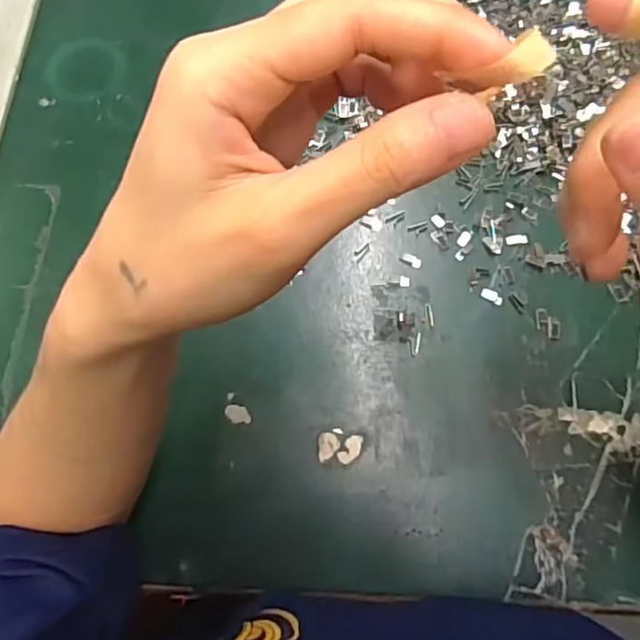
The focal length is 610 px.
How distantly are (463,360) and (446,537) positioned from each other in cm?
9.8

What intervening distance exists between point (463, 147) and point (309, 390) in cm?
27.7

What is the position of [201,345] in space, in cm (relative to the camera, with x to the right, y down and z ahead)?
(-7.5, 1.2, 39.7)

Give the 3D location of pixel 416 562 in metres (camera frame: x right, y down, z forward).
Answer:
(0.053, 0.128, 0.378)

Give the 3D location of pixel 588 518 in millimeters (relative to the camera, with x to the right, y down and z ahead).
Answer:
(152, 106, 382)

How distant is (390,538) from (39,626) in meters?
0.188

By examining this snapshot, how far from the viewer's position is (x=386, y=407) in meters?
0.395

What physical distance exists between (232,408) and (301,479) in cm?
5.8

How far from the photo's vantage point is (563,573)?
0.376 metres

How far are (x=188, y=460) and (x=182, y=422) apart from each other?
2.2 cm

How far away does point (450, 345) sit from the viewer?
404 millimetres

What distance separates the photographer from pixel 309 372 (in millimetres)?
399

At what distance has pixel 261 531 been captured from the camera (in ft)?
1.248

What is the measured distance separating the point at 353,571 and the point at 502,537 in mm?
86

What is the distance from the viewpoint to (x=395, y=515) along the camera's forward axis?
384 mm

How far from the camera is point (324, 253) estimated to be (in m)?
0.413

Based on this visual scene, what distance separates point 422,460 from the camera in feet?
1.282

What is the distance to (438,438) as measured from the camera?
394 millimetres
